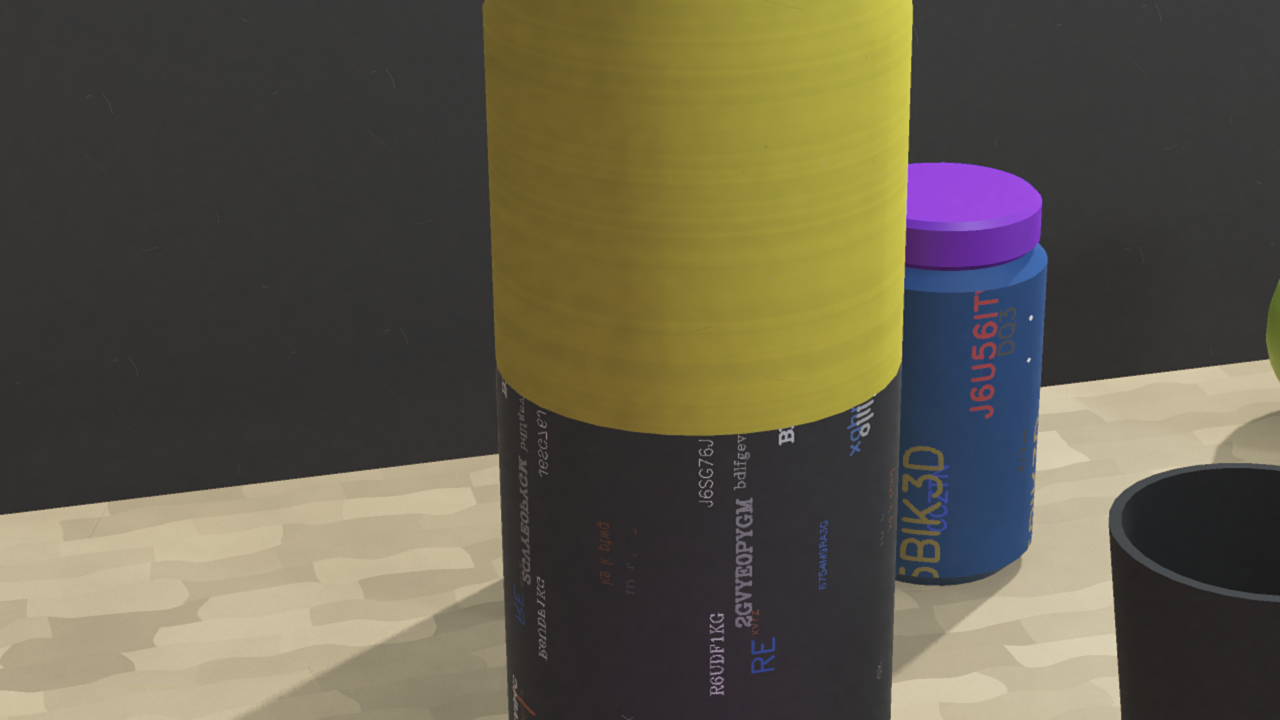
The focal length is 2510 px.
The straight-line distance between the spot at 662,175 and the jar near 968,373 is 272 millimetres.
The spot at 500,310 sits 526 millimetres from the camera.
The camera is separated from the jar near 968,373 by 737 millimetres.
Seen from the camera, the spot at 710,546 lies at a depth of 514 millimetres.
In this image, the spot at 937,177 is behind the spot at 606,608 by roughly 234 millimetres.
